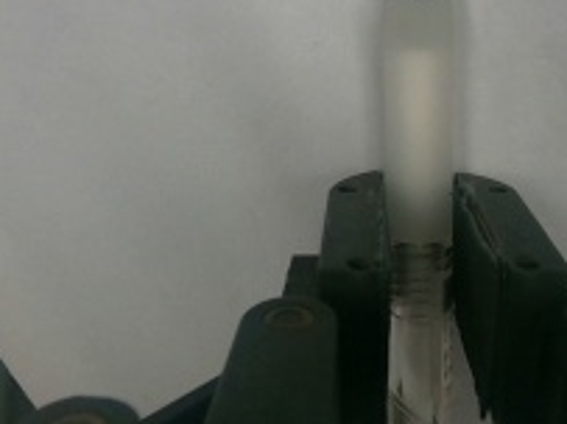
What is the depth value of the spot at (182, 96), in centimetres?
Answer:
11.0 cm
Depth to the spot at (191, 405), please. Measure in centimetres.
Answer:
6.6 cm
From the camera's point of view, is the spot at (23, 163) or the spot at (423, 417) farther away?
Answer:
the spot at (23, 163)
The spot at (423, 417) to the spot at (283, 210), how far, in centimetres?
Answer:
4.3 cm
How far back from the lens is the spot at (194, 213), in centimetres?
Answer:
11.6 cm
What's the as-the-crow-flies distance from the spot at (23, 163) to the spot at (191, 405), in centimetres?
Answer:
7.2 cm
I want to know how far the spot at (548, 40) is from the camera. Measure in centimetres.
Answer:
9.5 cm
